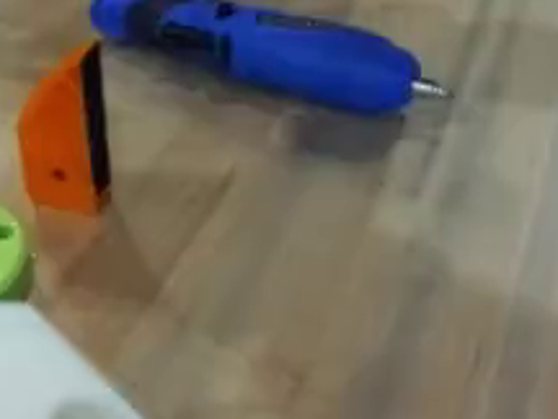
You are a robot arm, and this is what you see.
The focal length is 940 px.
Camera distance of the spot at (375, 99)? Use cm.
Depth: 51.0 centimeters.

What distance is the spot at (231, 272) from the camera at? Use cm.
The spot at (231, 272) sits about 42.7 centimeters away.

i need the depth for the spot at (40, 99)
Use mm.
I'd say 423 millimeters.

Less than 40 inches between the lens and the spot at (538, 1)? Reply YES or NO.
YES

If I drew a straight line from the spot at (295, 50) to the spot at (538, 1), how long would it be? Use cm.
My estimate is 22.5 centimeters.

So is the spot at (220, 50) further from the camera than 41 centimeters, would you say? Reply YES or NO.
YES

